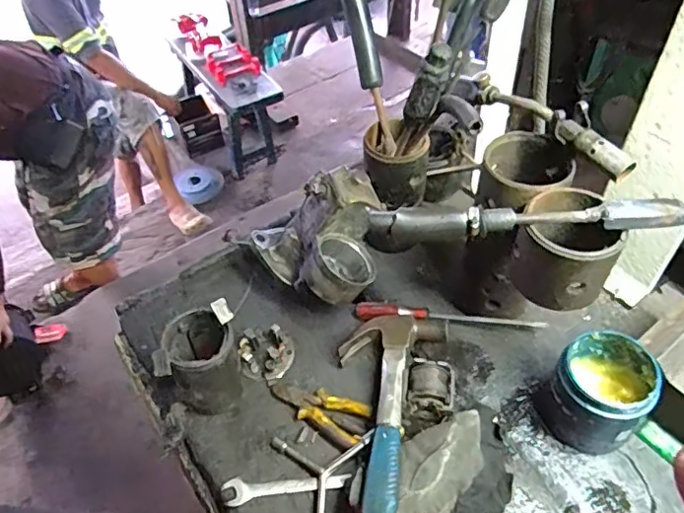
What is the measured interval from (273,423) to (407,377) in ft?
0.55

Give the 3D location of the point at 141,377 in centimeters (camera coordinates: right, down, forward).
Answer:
(-26.5, 16.0, 72.8)

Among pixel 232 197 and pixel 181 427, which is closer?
pixel 181 427

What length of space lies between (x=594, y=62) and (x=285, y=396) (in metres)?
1.84

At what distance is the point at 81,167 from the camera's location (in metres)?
1.62

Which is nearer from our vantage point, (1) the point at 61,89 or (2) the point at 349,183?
(2) the point at 349,183

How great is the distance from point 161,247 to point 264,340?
1.88 m

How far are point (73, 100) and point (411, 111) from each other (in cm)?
131.4

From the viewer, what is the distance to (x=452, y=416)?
59.2 cm

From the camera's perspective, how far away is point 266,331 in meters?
0.72

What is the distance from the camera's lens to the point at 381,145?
0.72m

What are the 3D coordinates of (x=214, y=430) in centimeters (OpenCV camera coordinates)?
(-14.9, 20.4, 64.5)

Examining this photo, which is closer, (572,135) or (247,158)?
(572,135)

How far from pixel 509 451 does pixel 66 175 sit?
150.2cm

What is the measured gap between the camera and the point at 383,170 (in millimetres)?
697

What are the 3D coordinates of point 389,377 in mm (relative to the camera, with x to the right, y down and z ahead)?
(54, 137, 626)

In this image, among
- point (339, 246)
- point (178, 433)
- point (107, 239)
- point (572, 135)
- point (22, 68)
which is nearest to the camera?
point (572, 135)

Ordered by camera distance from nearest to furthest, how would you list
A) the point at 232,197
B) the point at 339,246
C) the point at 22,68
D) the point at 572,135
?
the point at 572,135 < the point at 339,246 < the point at 22,68 < the point at 232,197

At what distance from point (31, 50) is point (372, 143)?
4.168ft

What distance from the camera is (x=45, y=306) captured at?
2.21 meters

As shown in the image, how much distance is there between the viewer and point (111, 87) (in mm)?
2310

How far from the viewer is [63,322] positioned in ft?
6.03

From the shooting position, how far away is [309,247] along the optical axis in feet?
2.25
